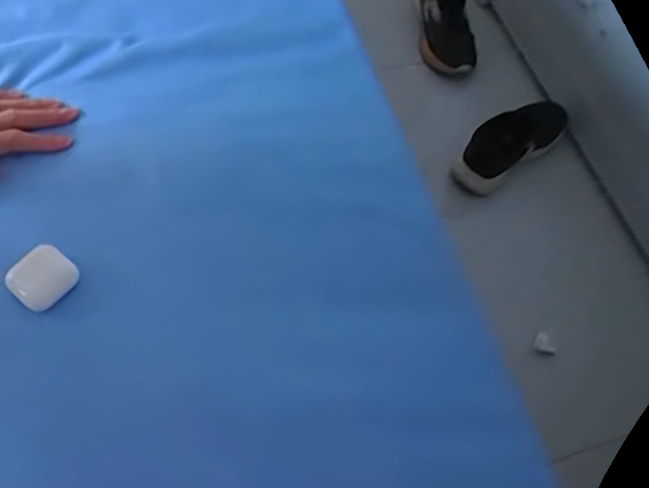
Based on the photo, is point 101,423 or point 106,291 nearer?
point 101,423

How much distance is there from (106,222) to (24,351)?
0.388 feet

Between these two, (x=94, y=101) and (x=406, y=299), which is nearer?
(x=406, y=299)

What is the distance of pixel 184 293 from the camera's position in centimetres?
45.3

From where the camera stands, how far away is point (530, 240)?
1024 millimetres

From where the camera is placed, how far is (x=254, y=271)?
46.1 cm

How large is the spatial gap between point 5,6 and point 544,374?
0.889 m

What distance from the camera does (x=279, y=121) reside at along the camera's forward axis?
529mm

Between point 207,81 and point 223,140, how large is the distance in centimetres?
7.6

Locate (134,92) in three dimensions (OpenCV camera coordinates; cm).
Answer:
(-18.2, -14.5, 55.1)

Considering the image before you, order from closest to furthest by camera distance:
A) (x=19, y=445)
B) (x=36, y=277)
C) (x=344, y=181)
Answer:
(x=19, y=445)
(x=36, y=277)
(x=344, y=181)

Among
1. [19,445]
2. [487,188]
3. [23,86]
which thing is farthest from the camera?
[487,188]

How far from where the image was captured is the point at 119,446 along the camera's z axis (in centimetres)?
40.3

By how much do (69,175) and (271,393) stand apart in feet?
0.861

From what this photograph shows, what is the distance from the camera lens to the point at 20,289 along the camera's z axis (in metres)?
0.430

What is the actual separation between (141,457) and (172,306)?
0.367ft

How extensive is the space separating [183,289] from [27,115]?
0.216 m

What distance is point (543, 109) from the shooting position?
1.115 m

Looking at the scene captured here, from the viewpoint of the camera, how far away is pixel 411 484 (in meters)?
0.382

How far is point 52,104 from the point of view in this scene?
524 mm

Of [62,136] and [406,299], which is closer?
[406,299]

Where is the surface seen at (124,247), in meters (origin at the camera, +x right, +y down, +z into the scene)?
(-0.163, 0.003, 0.469)

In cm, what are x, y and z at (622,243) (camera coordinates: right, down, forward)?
(50.1, -0.1, 96.5)
